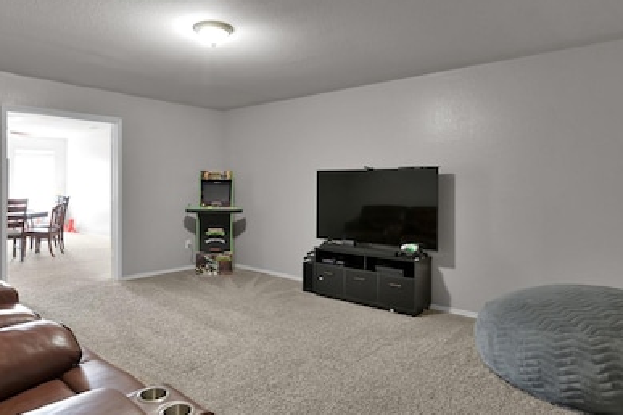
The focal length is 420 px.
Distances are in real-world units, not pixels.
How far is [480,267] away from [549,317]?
1.50m

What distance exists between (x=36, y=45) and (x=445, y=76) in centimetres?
393

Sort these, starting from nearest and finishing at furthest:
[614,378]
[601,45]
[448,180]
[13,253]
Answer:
[614,378] < [601,45] < [448,180] < [13,253]

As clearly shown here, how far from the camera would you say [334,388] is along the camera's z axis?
2760 millimetres

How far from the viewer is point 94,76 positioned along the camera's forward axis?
443 centimetres

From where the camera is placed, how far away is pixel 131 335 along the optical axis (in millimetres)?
3447

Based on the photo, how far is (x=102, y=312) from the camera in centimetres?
400

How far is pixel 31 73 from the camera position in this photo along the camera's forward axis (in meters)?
4.26

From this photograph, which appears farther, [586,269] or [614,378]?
[586,269]

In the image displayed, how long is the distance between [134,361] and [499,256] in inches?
133

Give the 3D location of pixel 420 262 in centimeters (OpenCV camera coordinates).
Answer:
(108, 55, 445)

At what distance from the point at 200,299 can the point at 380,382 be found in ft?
7.87

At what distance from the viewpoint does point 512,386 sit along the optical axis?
115 inches

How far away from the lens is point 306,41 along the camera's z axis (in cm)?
350

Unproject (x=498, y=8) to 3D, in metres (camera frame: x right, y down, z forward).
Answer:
(1.25, -1.36, 2.96)

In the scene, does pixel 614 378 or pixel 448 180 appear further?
pixel 448 180

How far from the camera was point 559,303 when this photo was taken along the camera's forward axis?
3021 millimetres

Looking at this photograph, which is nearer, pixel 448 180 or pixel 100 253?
pixel 448 180

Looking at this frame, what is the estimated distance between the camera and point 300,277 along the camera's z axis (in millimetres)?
5797

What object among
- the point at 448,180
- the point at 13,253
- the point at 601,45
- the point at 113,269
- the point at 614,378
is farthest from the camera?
the point at 13,253

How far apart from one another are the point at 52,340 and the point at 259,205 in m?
4.59

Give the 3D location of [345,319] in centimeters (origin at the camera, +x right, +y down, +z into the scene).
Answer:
(30, 107, 415)

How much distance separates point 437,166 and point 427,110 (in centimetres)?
62
